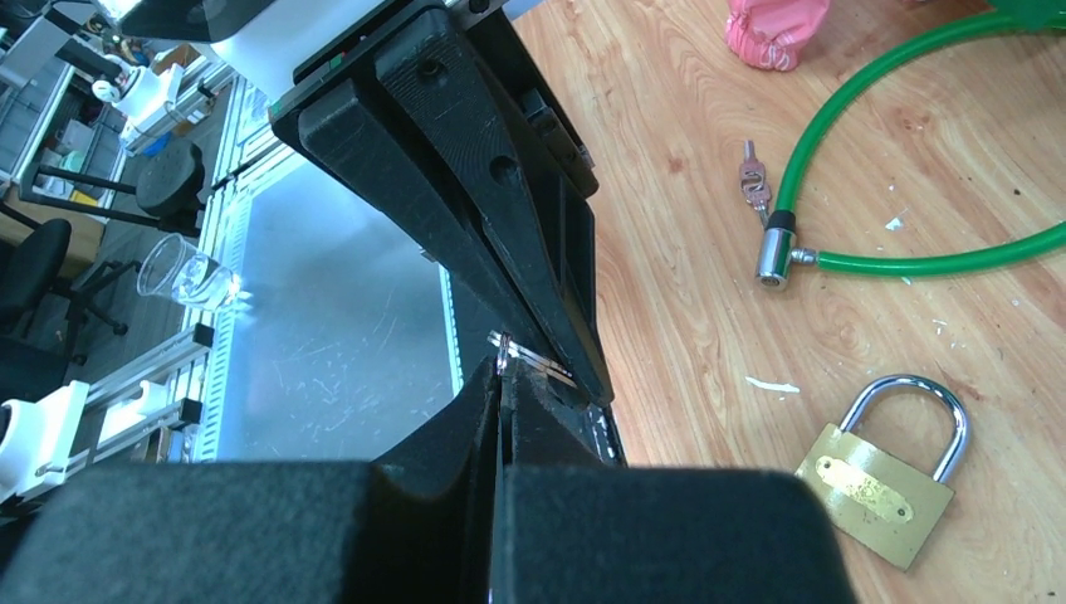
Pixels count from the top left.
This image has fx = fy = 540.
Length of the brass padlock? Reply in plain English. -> Physically, the brass padlock is about 98 millimeters in length.
